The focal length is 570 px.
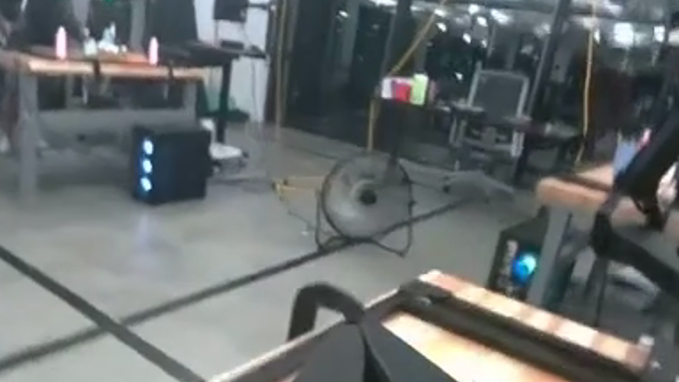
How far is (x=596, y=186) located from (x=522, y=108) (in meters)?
2.085

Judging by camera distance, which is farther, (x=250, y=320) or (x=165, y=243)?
(x=165, y=243)

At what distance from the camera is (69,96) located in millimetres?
3202

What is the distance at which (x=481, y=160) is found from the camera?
4396 mm

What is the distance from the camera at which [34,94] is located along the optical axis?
2.964 meters

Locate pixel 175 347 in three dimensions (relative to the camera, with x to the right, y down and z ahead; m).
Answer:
(-0.603, 0.577, 2.048)

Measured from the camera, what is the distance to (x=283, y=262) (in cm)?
298.2

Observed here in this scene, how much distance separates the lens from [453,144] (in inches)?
175.04

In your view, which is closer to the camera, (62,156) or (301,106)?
(62,156)

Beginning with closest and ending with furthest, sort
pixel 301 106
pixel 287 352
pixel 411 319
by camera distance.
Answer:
pixel 287 352
pixel 411 319
pixel 301 106

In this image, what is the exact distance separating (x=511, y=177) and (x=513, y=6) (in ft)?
3.956

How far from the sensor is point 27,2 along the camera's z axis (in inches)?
126.07

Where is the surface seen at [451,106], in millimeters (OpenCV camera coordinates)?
(772, -571, 4063)

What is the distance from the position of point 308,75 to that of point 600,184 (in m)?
3.242

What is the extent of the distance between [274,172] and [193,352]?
2.431 metres

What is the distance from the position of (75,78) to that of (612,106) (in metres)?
3.174

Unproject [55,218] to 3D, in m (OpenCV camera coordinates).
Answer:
(-1.527, 0.148, 3.018)

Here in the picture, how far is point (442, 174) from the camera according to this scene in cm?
458.3

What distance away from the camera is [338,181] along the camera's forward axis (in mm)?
3349

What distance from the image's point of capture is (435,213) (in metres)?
4.282

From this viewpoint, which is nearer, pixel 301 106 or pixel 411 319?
pixel 411 319

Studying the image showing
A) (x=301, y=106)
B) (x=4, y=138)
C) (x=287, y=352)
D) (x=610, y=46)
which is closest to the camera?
(x=287, y=352)

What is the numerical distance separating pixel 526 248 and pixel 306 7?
3079 millimetres
